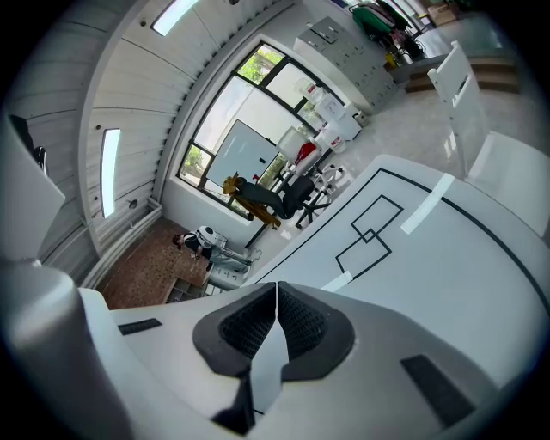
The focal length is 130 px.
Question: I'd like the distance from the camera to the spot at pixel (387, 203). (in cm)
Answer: about 21.7 cm

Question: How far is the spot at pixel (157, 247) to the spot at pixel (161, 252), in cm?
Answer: about 14.8 cm

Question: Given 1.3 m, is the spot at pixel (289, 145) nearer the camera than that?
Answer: nope

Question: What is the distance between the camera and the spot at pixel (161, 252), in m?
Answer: about 2.295 m

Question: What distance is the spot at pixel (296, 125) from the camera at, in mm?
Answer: about 2283 mm

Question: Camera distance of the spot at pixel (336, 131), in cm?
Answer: about 185.2 cm

